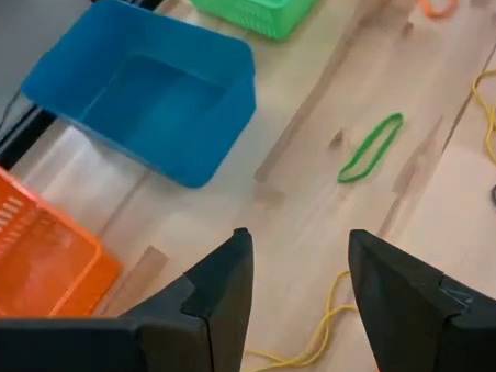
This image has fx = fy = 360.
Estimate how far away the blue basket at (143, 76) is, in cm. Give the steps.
True size ≈ 18.9 cm
Edge pixels: (68, 32), (241, 130)
Apparent size = sqrt((241 - 68)^2 + (130 - 32)^2) = 199 px
Depth = focal length * true size / apparent size = 360 * 18.9 / 199 = 34.2 cm
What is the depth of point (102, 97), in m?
0.38
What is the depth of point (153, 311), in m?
0.06
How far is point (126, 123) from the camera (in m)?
0.36
